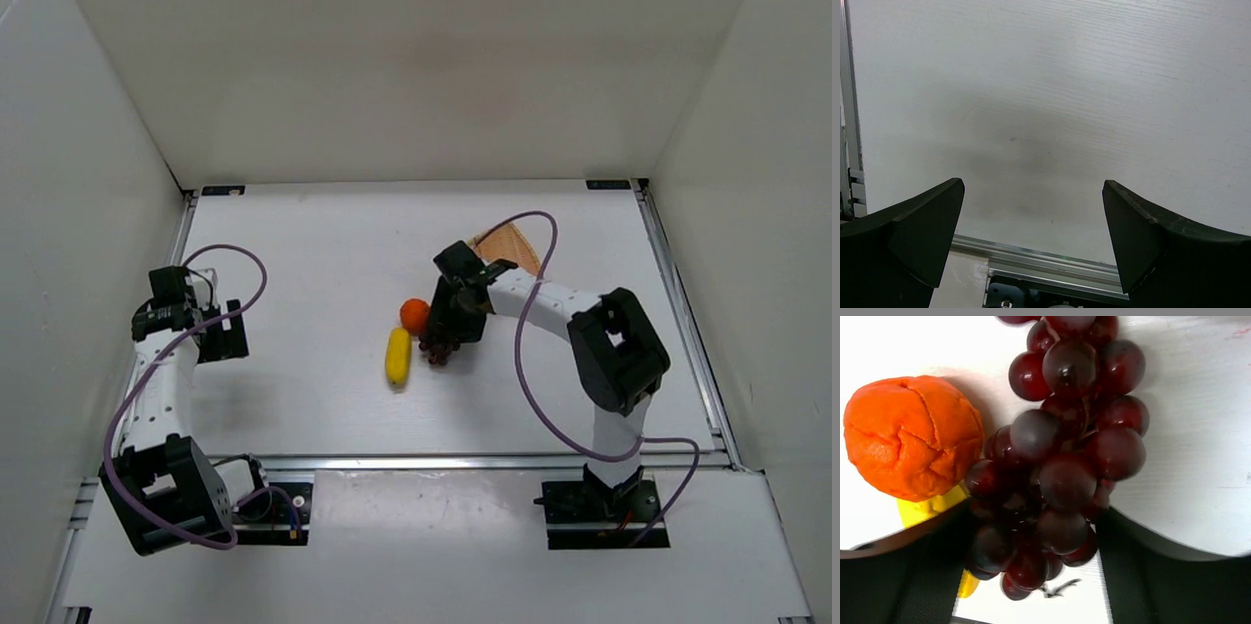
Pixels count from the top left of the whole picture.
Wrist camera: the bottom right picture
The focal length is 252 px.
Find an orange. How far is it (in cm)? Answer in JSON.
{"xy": [910, 435], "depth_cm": 11.0}
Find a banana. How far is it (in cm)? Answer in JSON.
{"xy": [930, 509], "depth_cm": 16.6}
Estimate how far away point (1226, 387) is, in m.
0.109
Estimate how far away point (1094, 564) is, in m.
0.200
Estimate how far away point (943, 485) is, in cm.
12.5
